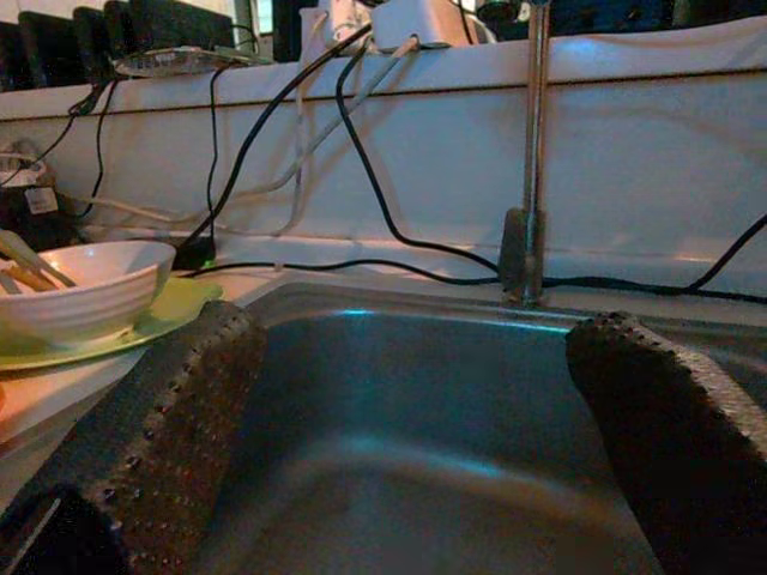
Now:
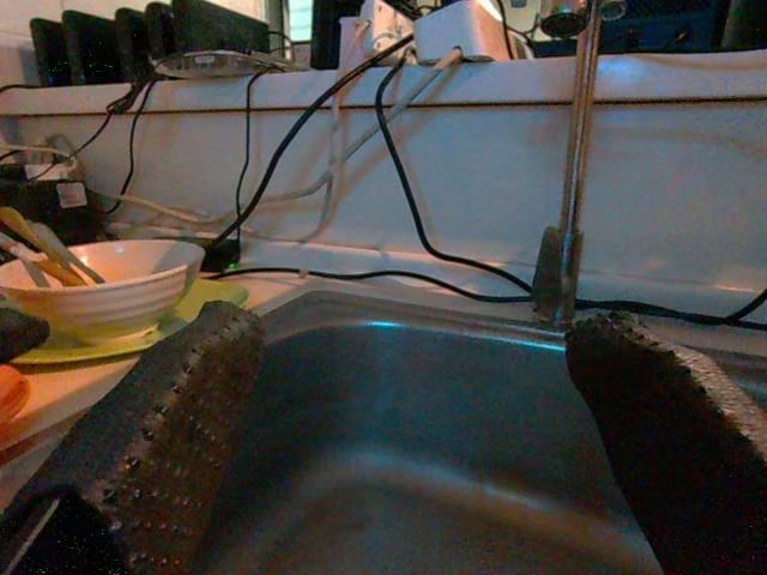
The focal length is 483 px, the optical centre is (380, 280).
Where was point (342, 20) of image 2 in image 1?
[301, 12]
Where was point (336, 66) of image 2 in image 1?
[298, 58]
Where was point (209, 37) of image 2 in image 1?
[169, 34]
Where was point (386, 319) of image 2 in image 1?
[364, 307]
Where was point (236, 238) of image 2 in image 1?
[210, 235]
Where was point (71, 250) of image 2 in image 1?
[41, 256]
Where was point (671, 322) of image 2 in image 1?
[634, 294]
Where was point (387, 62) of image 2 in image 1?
[348, 52]
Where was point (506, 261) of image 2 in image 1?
[473, 244]
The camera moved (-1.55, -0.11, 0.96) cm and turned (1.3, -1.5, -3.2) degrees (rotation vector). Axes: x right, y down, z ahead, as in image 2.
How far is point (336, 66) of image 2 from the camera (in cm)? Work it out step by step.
Match in image 1: (298, 58)
Lens distortion: small
Without the rotation = (298, 58) rotated by (-1.3, 1.5, 3.2) degrees = (324, 68)
Parallax in x = 324 - 336 = -12 px
Pixels from centre = 324 - 380 = -56 px
Depth = (focal length * move right - pixels from centre * move ahead) / parallax = (483 * (-1.55) - (-56) * 0.96) / (-12) = (-748.65 - (-53.76)) / (-12) = -694.89 / (-12) = 57.9 cm
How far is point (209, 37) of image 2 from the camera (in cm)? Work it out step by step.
Match in image 1: (169, 34)
Lens distortion: small
Without the rotation = (169, 34) rotated by (-1.3, 1.5, 3.2) degrees = (200, 39)
Parallax in x = 200 - 209 = -9 px, too small to triangulate
Depth: about 66.2 cm
